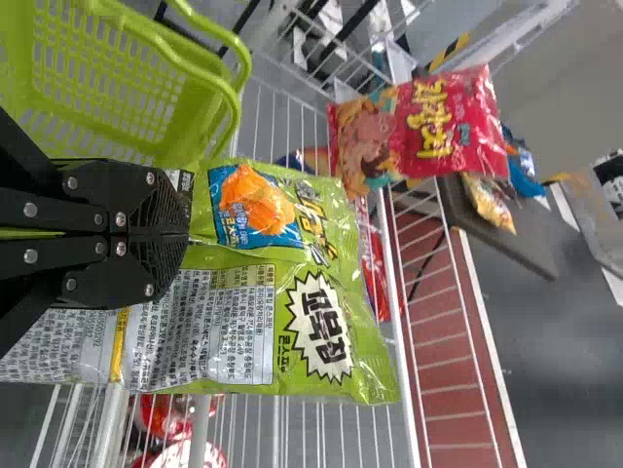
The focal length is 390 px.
need distance the spot at [531, 393] to the spot at [554, 298]
Answer in m. Tell me briefly. I get 1.31 m.
Now determine: the spot at [360, 191] or the spot at [554, 298], which is farther from the camera? Tell me briefly. The spot at [554, 298], by depth.
Need depth of the spot at [574, 297] from the camera. Answer in m. Tell me briefly. Close to 3.86 m.
